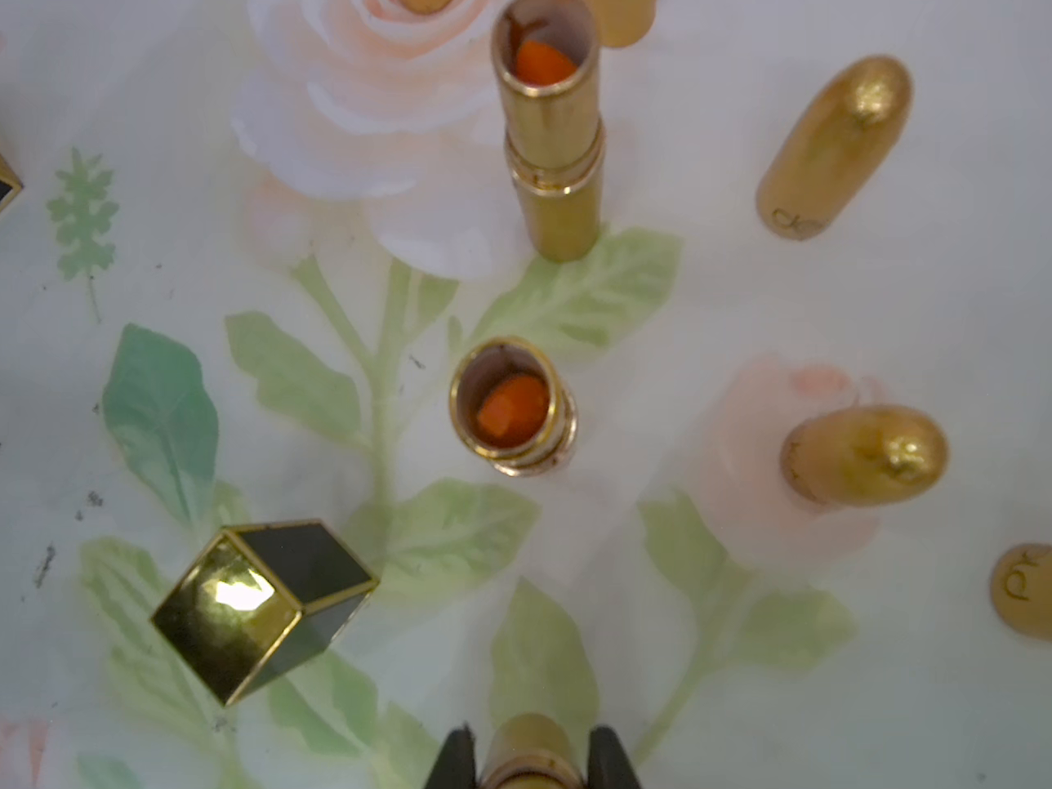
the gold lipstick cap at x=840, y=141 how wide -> 1.7 cm.
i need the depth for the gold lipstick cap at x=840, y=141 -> 10.4 cm.
